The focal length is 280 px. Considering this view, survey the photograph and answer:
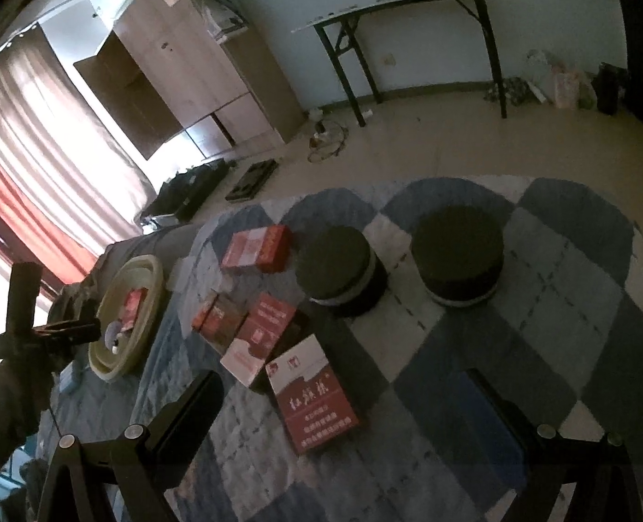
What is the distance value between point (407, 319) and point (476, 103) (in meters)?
1.758

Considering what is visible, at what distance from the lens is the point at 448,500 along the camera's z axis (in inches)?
5.29

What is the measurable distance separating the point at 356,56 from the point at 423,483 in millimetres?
2169

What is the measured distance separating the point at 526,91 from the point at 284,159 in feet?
5.357

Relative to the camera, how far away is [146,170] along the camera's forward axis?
2245 millimetres

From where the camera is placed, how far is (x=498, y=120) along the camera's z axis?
1230 millimetres

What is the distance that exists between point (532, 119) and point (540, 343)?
1583mm

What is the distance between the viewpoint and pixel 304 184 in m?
1.566

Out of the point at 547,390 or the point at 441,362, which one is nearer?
the point at 547,390

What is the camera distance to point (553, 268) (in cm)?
19.5

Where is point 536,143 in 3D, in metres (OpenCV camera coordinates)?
(1.003, -0.594, 1.025)

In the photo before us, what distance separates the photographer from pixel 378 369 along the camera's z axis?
22.5 centimetres

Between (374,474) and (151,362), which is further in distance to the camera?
(151,362)

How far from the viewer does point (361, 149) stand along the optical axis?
1.560 meters

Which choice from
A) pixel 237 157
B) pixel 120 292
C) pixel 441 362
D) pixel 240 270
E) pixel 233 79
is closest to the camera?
pixel 441 362

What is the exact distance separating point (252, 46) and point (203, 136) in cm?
82.8

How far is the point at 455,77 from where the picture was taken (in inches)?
59.19

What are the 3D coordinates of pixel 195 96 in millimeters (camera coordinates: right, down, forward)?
(-922, -1210, 1726)

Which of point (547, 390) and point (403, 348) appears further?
point (403, 348)

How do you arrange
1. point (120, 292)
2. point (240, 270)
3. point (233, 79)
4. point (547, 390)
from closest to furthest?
point (547, 390), point (240, 270), point (120, 292), point (233, 79)

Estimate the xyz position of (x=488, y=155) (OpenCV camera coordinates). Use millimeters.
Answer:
(755, -509, 1123)

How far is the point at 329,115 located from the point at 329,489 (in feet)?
7.426

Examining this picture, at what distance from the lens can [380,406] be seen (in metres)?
0.205
